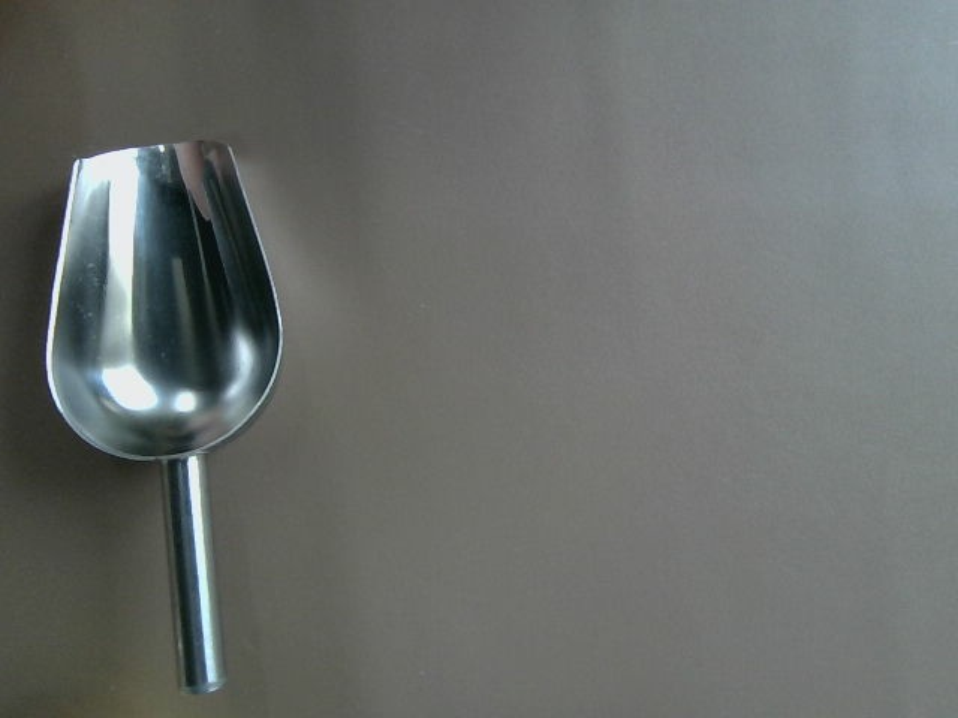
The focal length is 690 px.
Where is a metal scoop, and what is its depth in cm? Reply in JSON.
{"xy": [162, 314], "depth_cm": 30.9}
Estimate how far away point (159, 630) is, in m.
0.33
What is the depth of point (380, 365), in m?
0.33
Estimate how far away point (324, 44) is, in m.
0.33
